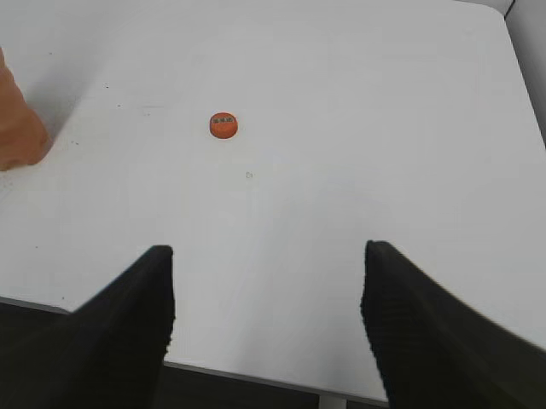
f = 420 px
### Are my finger tips less than 20 cm off from the bottle at (26,141)?
A: Yes
B: No
B: No

